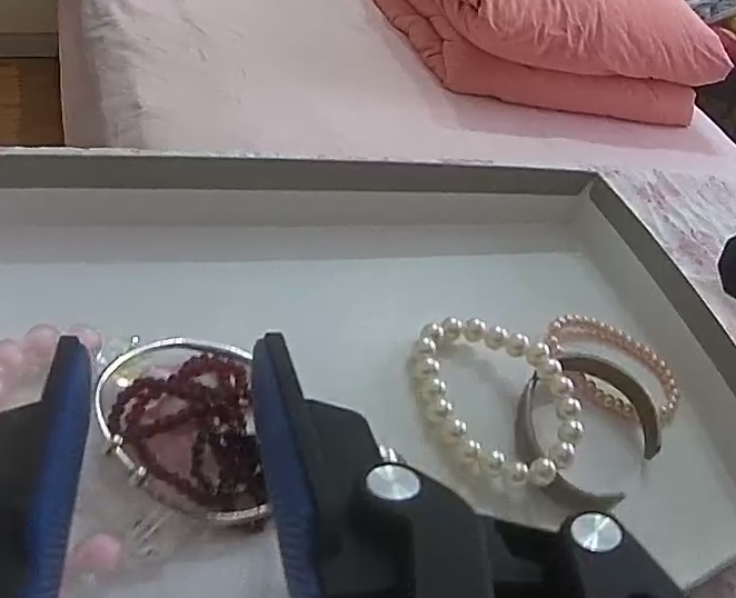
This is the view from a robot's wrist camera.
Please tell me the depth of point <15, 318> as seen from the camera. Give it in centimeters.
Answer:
It's roughly 21.3 cm from the lens.
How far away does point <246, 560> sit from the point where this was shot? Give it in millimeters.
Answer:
186 mm, roughly.
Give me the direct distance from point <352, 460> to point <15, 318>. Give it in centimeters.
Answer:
Looks like 17.1 cm.
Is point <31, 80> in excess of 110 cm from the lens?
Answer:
Yes
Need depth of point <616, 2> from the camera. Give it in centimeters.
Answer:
117.1 cm from the camera.
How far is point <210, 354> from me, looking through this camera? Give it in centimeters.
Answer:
Roughly 23.0 cm from the viewpoint.
